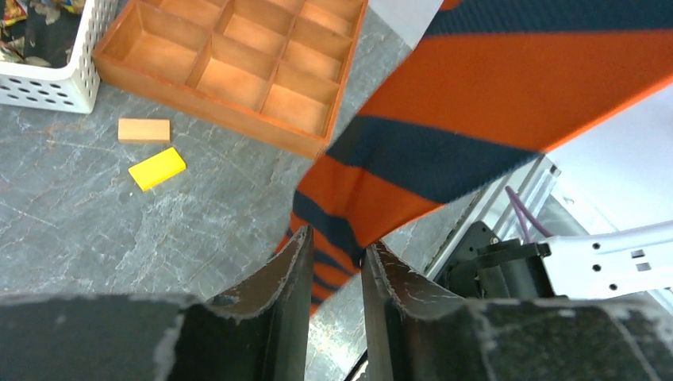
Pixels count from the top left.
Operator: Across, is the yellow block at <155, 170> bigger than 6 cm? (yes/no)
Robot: No.
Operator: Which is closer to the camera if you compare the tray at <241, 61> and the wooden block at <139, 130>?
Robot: The wooden block.
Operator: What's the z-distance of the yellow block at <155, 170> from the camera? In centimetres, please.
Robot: Approximately 36.0 cm.
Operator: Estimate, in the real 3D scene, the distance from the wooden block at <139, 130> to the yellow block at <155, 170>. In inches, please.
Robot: Approximately 1.9 in.
